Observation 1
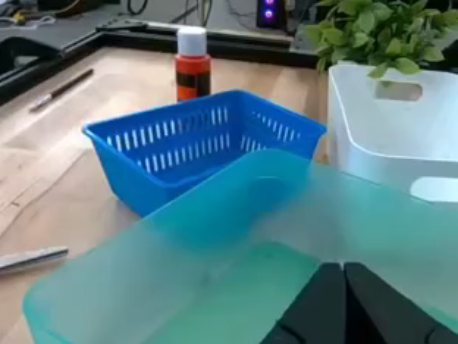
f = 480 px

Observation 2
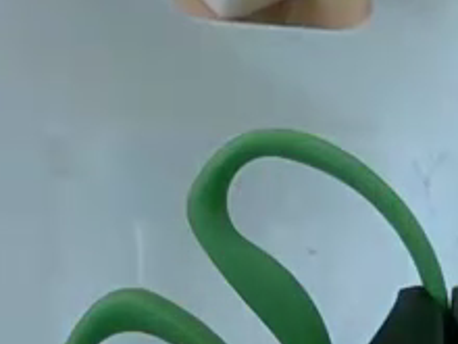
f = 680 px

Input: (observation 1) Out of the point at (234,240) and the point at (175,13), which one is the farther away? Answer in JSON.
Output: {"value": "point at (175,13)"}
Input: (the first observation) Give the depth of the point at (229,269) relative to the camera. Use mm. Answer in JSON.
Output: {"value_mm": 313}
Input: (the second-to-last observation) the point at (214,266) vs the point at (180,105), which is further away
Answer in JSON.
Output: {"value": "point at (180,105)"}
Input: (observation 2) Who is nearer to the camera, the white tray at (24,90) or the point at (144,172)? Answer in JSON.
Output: {"value": "white tray at (24,90)"}
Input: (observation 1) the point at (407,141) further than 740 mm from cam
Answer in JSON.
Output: {"value": false}
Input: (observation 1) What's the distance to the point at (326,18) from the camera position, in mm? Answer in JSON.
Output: {"value_mm": 493}
